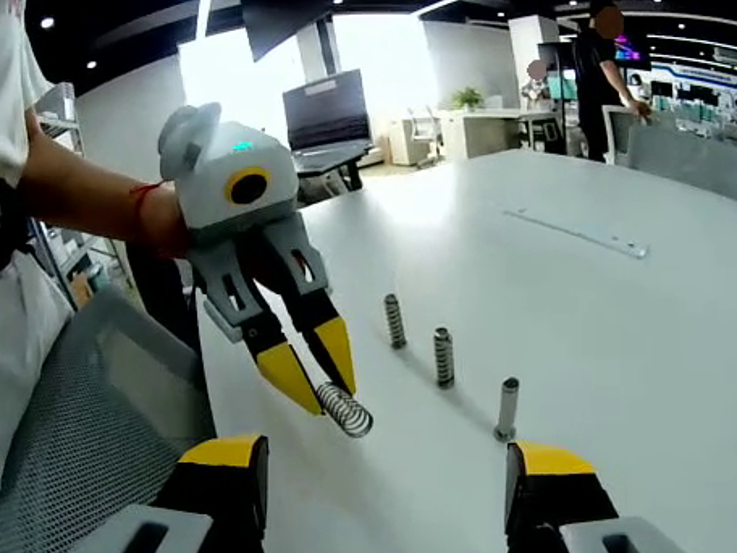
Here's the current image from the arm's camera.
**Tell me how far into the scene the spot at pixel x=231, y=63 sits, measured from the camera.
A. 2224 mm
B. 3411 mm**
B

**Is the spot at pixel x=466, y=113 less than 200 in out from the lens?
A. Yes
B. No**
A

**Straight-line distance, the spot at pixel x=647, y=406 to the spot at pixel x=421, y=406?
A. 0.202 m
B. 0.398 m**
A

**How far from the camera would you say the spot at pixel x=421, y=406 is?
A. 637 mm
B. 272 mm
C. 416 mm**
B

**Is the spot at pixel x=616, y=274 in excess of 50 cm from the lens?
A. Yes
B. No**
B

